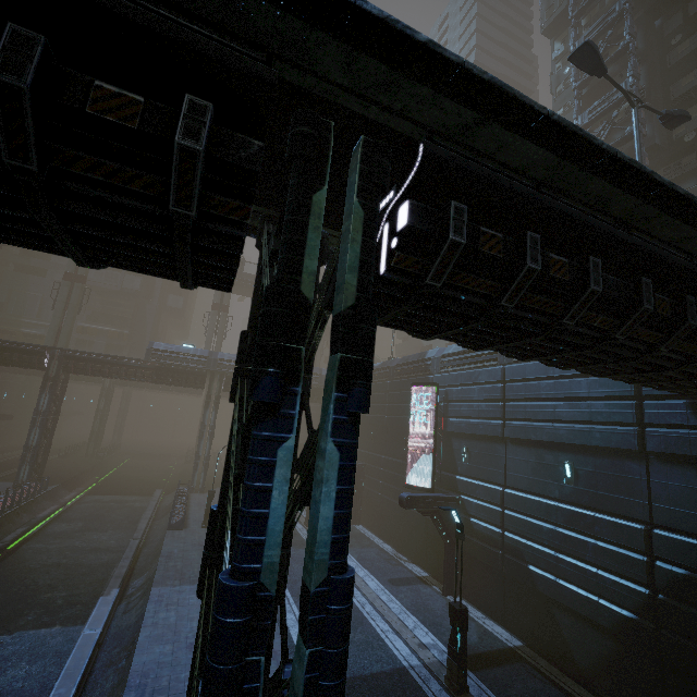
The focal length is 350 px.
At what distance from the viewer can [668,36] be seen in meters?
26.9

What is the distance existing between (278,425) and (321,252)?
426 centimetres

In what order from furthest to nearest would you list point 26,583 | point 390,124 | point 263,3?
point 26,583 → point 390,124 → point 263,3

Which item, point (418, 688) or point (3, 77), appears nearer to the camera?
point (3, 77)

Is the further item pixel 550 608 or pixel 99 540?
pixel 99 540

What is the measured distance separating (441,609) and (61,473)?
40215mm

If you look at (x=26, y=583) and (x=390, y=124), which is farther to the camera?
(x=26, y=583)

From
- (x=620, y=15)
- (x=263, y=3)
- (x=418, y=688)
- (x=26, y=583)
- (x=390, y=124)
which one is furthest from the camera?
(x=620, y=15)

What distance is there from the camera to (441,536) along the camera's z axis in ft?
60.8

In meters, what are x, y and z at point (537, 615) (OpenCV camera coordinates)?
(7.79, 11.02, 14.36)

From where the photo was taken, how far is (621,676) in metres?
11.5

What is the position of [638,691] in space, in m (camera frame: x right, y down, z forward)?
(9.15, 10.80, 10.99)

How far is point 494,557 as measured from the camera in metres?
16.5

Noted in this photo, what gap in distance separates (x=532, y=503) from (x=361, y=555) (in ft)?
39.7

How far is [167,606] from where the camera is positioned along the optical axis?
14656 millimetres

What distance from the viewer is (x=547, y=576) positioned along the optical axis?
14047 mm

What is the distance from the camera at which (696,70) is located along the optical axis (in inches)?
981

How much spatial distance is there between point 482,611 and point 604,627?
6.27 m

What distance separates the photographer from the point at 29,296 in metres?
53.0

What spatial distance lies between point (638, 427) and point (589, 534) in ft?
14.3

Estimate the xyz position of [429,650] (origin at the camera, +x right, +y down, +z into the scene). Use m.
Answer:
(3.15, 11.73, 13.52)

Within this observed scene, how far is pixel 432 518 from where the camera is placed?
1845cm

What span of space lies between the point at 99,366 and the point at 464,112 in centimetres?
3730
